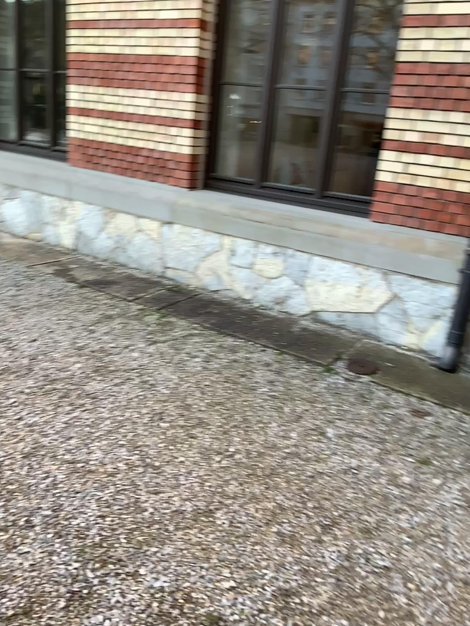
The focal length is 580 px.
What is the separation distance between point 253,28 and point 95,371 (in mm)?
3059

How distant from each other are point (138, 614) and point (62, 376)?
1.74 metres

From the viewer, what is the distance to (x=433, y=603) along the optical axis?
1.97 metres

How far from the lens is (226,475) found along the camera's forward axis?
8.43 feet

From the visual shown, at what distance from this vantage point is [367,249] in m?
4.16

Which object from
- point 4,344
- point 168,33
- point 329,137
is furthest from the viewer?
point 168,33

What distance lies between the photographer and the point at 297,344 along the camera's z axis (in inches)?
160

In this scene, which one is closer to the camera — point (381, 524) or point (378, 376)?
point (381, 524)

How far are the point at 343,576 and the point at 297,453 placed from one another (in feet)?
2.56

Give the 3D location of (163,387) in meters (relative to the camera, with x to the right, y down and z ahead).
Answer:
(-0.41, 0.43, 3.32)

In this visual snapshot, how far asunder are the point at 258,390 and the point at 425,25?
101 inches

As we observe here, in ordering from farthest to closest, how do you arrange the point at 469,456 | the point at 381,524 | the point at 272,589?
the point at 469,456 → the point at 381,524 → the point at 272,589

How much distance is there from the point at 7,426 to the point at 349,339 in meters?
2.40

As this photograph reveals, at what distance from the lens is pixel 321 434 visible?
9.77 ft

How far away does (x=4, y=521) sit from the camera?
2168mm

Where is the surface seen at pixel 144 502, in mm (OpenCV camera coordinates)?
(-368, 768, 2343)

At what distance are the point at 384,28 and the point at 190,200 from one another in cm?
200

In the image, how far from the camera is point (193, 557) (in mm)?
2082

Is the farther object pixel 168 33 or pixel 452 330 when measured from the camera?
pixel 168 33

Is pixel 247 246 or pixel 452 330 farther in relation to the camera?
pixel 247 246

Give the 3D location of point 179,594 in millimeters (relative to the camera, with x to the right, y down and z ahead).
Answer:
(-182, 932, 1913)

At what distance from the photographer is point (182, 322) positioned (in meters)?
4.31

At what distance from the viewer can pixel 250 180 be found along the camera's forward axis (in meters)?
4.89
